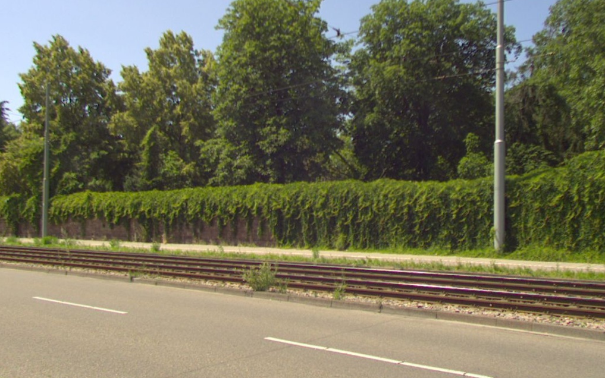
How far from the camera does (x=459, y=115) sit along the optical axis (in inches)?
1399

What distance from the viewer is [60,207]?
39.4m

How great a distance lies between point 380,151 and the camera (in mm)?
30800

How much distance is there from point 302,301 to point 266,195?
17.4 metres

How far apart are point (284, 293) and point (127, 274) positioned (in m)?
7.40

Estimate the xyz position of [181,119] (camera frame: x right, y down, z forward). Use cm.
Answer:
(-941, -519, 4585)

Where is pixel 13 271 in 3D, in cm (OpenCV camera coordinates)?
(-894, 249, 1797)

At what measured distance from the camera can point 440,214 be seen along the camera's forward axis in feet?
73.6

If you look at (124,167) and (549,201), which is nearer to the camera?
(549,201)

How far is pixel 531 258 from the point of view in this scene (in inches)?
771

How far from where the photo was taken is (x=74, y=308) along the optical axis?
9965mm

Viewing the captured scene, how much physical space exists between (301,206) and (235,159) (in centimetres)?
711

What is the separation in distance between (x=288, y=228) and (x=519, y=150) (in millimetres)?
20422

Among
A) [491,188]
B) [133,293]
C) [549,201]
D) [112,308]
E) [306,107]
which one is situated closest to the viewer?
[112,308]

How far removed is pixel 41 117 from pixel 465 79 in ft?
102

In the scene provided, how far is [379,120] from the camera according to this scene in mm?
30752

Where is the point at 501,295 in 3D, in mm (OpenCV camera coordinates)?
(3923, 2037, 11811)

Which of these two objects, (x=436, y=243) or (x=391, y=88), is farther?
(x=391, y=88)

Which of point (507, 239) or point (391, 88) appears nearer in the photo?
point (507, 239)

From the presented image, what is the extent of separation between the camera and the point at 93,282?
47.4ft

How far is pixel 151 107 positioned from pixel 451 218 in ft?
100

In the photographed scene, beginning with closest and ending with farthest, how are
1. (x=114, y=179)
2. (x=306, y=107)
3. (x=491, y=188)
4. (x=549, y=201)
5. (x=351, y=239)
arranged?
(x=549, y=201) → (x=491, y=188) → (x=351, y=239) → (x=306, y=107) → (x=114, y=179)

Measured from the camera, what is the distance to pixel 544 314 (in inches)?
386
